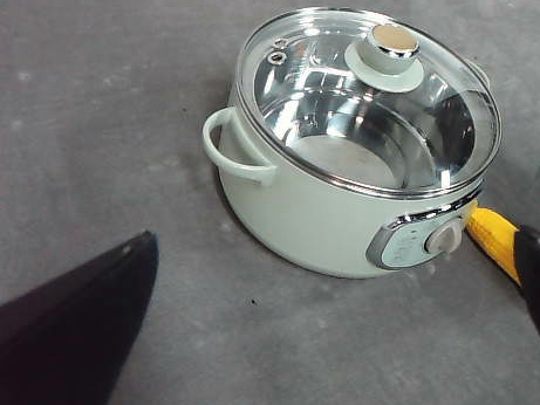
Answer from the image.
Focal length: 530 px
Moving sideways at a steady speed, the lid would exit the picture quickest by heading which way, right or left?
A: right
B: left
A
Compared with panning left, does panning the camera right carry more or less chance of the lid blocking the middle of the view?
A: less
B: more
B
